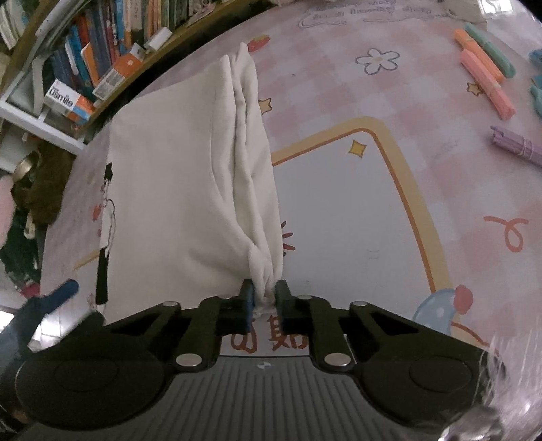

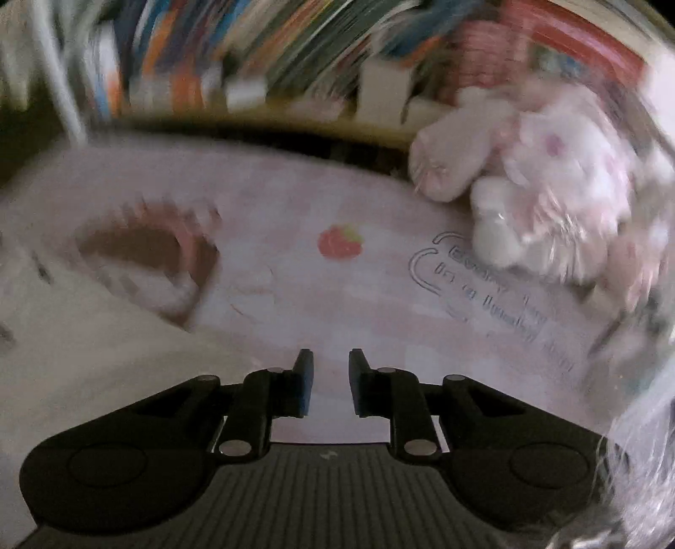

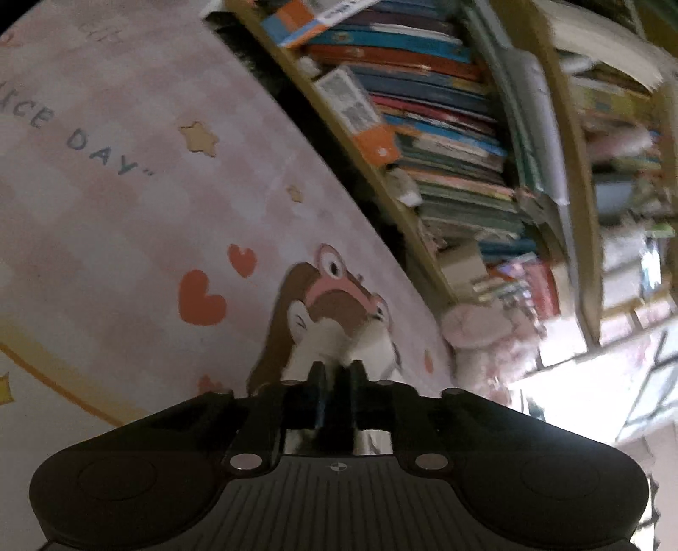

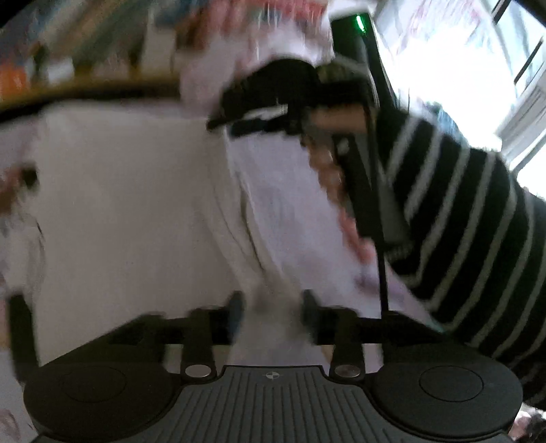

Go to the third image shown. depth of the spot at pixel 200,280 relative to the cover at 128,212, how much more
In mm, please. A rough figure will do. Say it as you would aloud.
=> Thirty-three millimetres
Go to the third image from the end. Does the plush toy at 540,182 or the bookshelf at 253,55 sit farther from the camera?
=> The bookshelf
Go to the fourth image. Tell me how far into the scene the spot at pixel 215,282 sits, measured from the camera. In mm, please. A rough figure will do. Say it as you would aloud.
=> Two hundred seven millimetres
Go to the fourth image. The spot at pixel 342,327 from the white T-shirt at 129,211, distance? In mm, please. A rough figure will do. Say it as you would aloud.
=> Two hundred sixteen millimetres
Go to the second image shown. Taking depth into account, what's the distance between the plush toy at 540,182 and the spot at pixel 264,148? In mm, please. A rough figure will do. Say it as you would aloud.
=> Two hundred ninety-nine millimetres
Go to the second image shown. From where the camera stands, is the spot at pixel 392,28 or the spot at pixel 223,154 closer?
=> The spot at pixel 392,28
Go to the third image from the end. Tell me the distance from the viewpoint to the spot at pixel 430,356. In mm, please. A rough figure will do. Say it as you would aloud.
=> Two hundred ten millimetres
